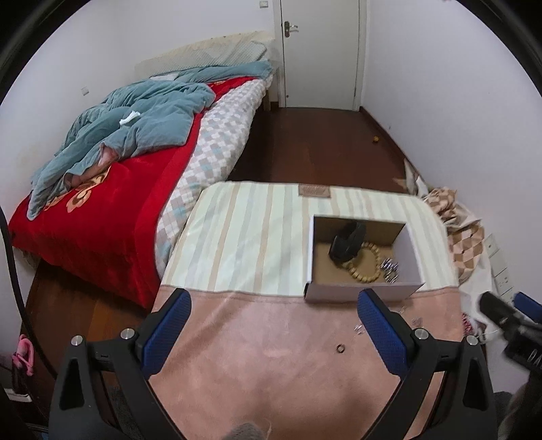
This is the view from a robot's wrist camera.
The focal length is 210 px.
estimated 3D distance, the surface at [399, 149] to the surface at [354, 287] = 156.0 cm
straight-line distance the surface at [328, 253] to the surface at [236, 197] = 23.9 cm
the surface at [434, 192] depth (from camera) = 80.3 cm
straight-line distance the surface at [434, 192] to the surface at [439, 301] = 79.5 cm
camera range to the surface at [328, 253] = 36.6 cm
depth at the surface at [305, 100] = 198.4 cm
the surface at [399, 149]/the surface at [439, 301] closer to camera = The surface at [439, 301]
